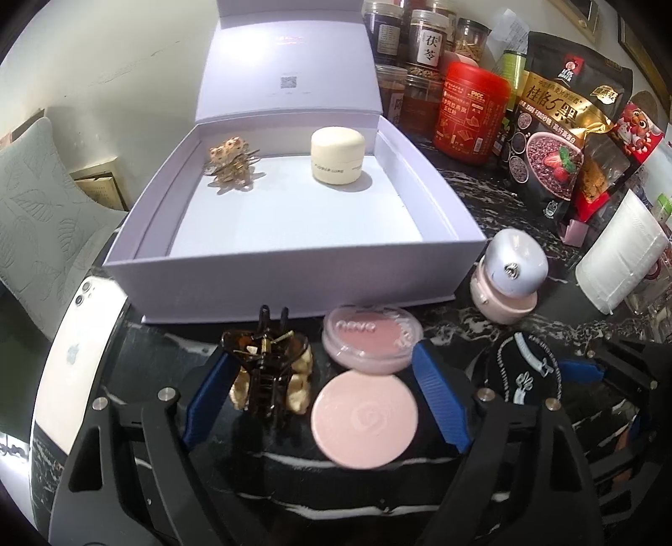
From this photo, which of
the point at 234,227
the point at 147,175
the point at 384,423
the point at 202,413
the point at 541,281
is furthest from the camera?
the point at 147,175

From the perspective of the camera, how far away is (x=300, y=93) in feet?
0.829

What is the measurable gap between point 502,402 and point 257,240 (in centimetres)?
18.9

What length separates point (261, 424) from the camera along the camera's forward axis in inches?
4.59

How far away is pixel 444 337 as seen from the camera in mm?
155

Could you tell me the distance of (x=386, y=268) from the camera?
136 millimetres

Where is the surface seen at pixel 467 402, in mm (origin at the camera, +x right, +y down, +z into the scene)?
(46, 44, 68)

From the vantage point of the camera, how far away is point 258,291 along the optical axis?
0.135 m

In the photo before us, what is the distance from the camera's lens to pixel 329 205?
9.11 inches

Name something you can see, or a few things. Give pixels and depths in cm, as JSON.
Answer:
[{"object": "pink compact", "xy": [365, 420], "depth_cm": 10.1}, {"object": "hair clip", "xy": [269, 377], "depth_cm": 11.3}]

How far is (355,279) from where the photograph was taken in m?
0.139

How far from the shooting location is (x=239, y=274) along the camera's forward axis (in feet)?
0.404

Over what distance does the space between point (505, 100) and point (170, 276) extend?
43.4 cm

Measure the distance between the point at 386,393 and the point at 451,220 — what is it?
12.4cm

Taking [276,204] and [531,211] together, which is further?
[531,211]

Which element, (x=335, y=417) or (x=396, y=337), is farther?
(x=396, y=337)

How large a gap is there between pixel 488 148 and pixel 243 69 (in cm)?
36.5

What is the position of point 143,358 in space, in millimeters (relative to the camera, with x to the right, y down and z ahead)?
(-122, 59, 131)
